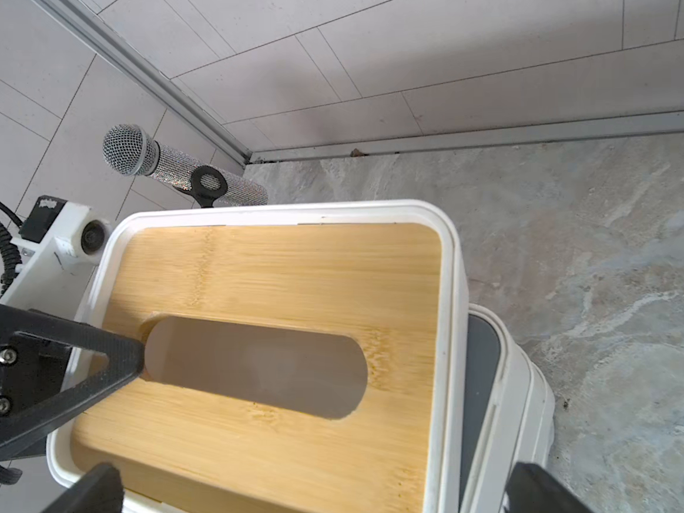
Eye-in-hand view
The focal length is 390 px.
**Which direction, left or right, aligns the end effector with the glittery microphone at (183, 173)?**
left

**After a 0.2 m push forward along its pointing axis, is the end effector still shy of the glittery microphone at (183, 173)? Answer yes or no.**
Yes

